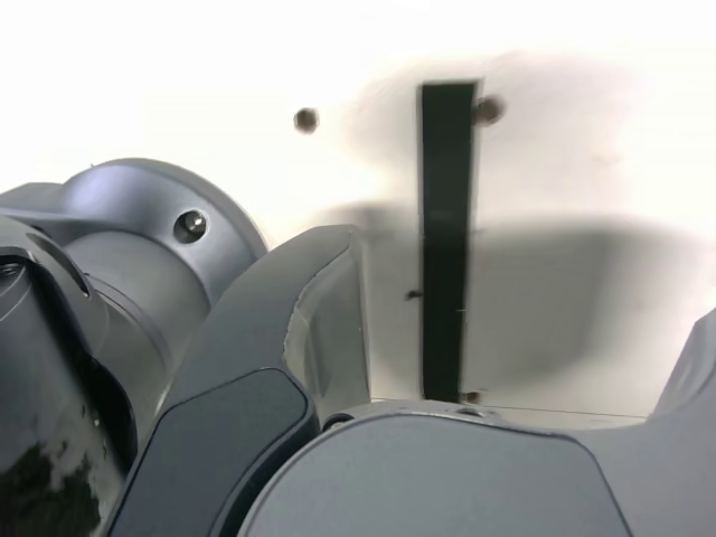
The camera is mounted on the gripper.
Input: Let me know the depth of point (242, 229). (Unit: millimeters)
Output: 178 mm
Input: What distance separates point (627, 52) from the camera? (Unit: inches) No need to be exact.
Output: 5 in
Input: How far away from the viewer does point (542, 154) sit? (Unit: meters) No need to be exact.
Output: 0.15 m
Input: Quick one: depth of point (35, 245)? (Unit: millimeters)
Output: 109 mm
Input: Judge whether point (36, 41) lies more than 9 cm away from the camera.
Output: Yes
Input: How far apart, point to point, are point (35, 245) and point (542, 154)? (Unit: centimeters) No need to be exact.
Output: 16 cm
